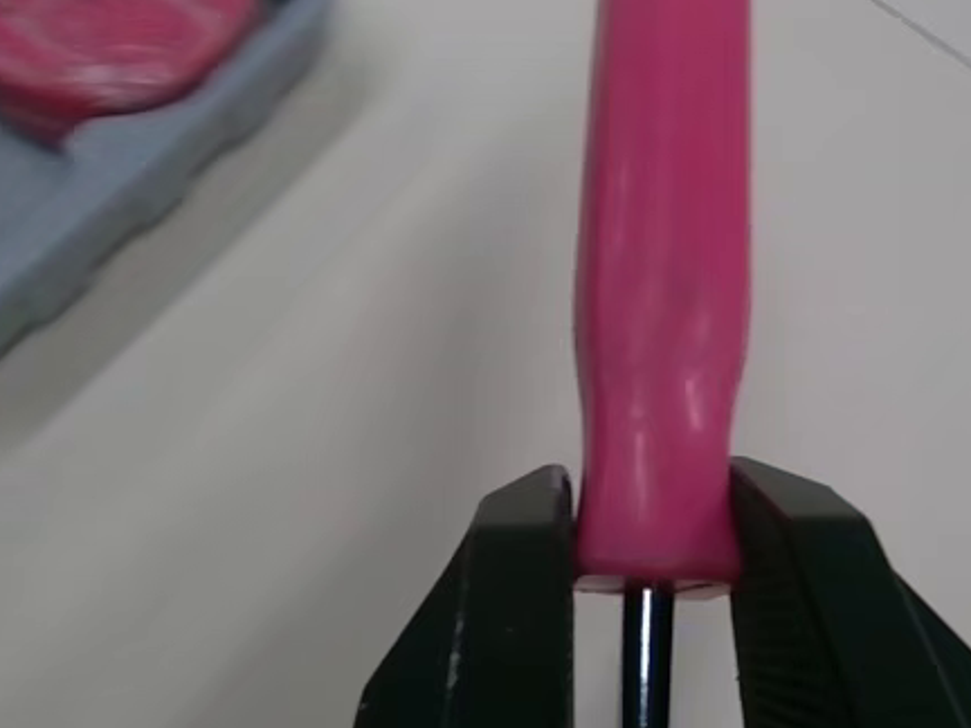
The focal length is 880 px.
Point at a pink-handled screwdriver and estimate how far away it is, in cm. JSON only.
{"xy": [664, 234], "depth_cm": 9.9}
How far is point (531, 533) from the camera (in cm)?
7.9
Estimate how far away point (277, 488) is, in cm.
16.1
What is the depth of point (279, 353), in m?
0.17
